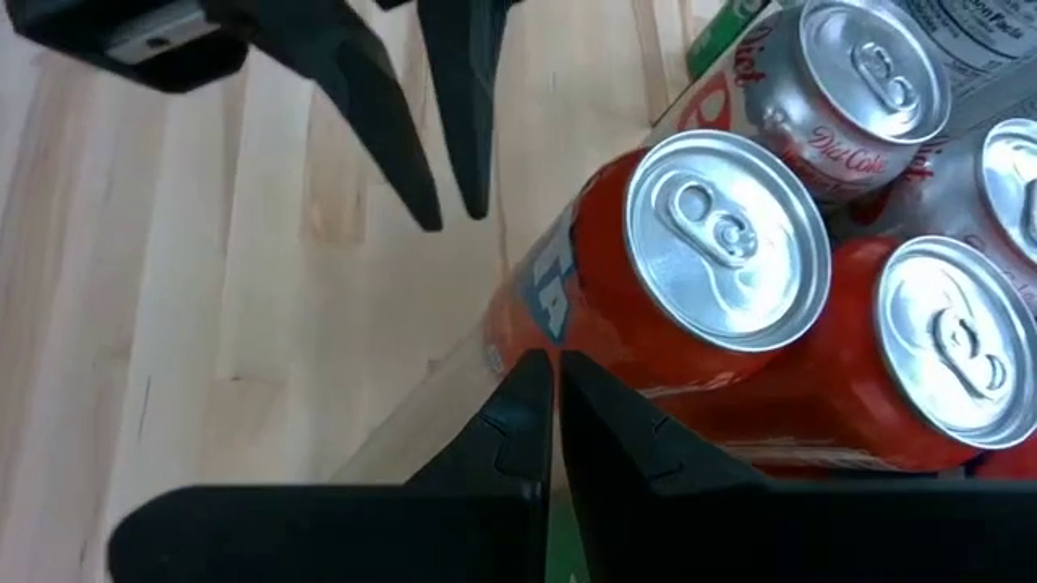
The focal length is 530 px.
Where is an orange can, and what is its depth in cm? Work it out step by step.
Position in the image: (671, 277)
Opposite edges: (569, 206), (760, 367)
Size in pixels = √((760 - 569)² + (367 - 206)²) = 250 px
Physical size ≈ 5.8 cm
Distance = focal length × physical size / size in pixels = 530 × 5.8 / 250 = 12.3 cm
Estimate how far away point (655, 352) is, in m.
0.117
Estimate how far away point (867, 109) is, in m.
0.149
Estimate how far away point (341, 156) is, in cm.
38.5
